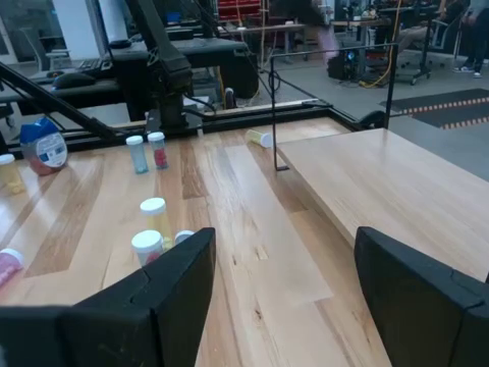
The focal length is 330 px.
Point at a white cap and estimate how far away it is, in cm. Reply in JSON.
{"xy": [154, 205], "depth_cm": 35.1}
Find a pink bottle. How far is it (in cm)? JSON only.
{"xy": [0, 270], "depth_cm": 35.1}
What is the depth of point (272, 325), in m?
0.28
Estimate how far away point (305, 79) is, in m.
5.06
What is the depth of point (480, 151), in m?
2.60
